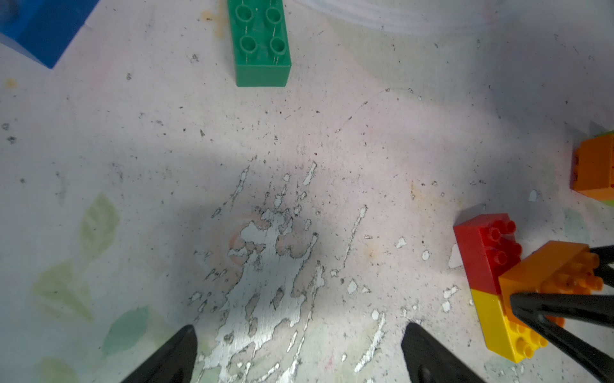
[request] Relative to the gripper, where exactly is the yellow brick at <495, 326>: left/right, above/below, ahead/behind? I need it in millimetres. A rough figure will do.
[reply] Right by 142 mm, down by 56 mm, forward by 39 mm.
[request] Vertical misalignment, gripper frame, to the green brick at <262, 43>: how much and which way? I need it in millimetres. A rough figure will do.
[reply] Up by 109 mm.
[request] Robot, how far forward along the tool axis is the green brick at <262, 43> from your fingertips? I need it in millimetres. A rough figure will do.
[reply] 84 mm.
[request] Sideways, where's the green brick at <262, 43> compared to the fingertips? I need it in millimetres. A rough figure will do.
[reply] Left by 21 mm.
